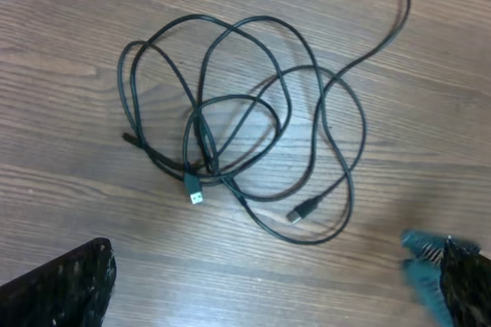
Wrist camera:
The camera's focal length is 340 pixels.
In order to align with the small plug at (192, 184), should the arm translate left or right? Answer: Left.
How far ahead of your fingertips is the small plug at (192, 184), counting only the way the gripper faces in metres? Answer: 0.243 meters.
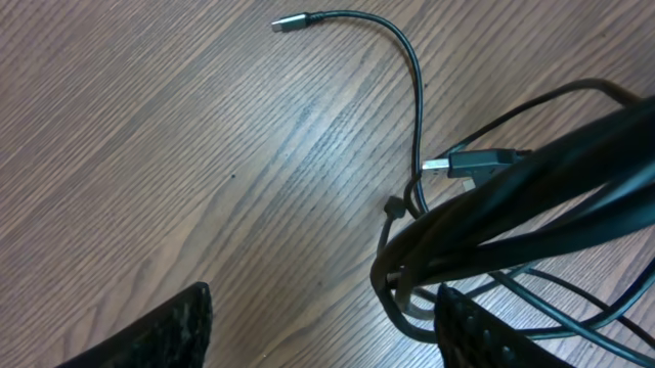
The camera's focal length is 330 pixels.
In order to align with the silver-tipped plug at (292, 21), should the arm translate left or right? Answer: Left.
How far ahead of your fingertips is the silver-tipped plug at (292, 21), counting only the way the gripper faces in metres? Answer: 0.238 meters.
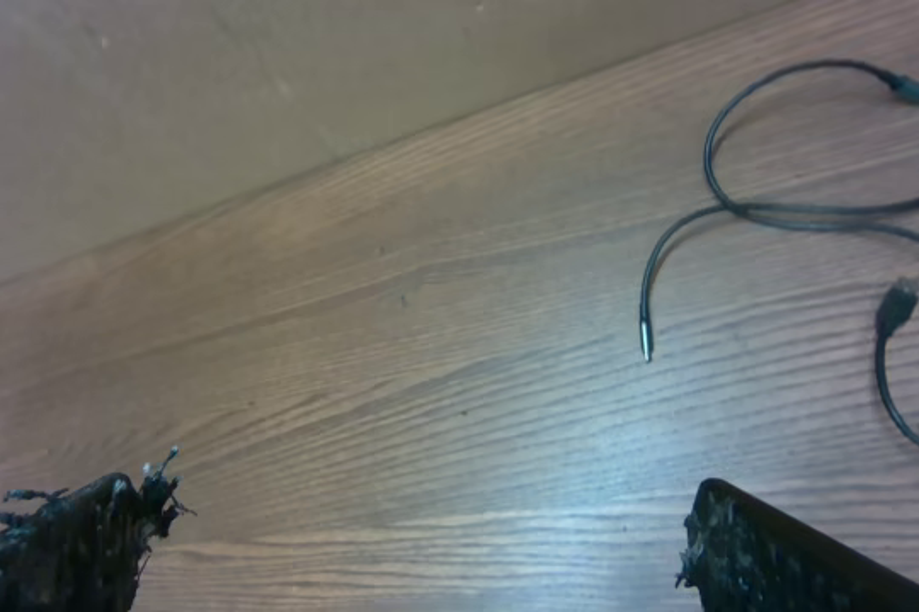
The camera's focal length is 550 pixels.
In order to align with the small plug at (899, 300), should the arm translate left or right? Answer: Right.
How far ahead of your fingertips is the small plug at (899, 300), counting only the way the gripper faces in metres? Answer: 0.264 meters.
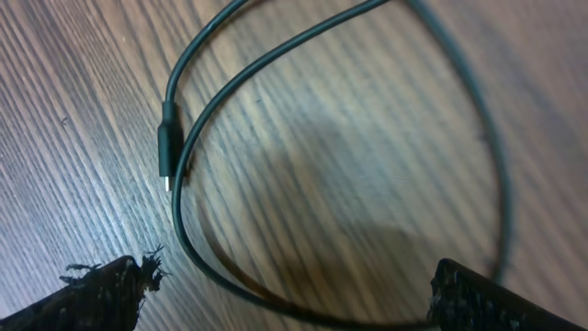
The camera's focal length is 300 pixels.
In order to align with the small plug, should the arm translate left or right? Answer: Left.
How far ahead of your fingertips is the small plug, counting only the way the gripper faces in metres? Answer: 0.059 meters.
